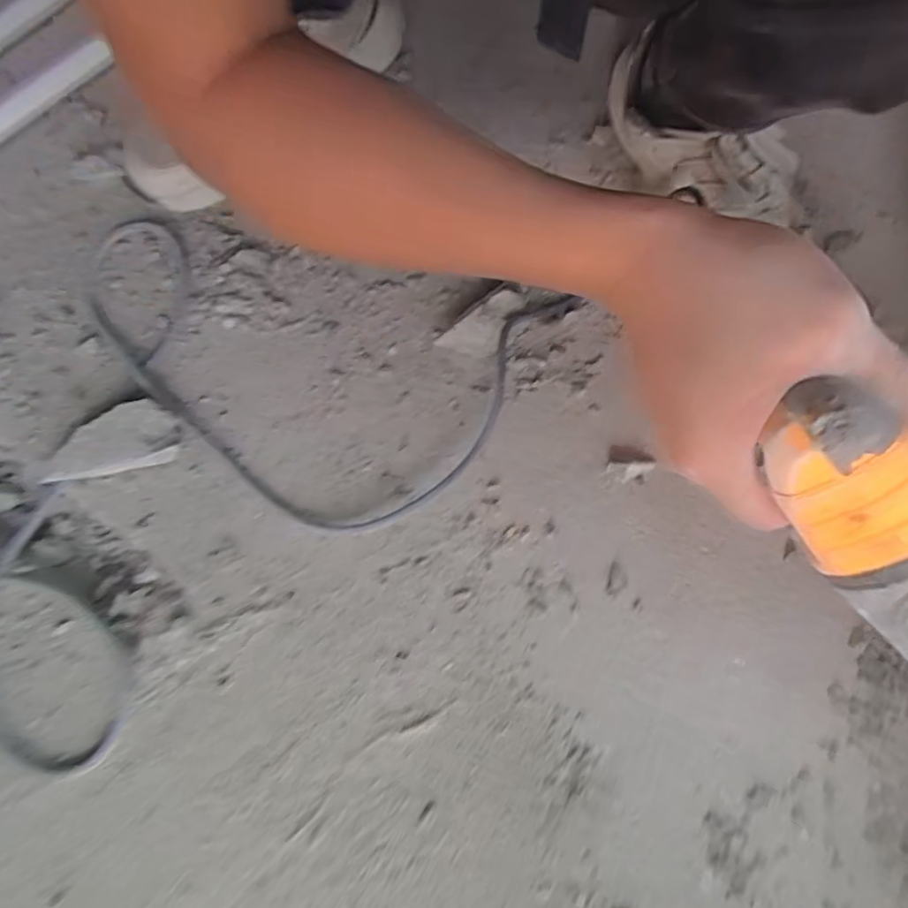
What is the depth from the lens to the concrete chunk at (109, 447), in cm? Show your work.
Edges: (38, 470), (181, 439)
Real size across the line of sight ≈ 10.5 cm
Size in the image = √((181 − 38)² + (470 − 439)²) = 146 px
Focal length ≈ 600 px
Distance from the camera = focal length × real size ÷ size in the image = 600 × 10.5 ÷ 146 = 43.2 cm
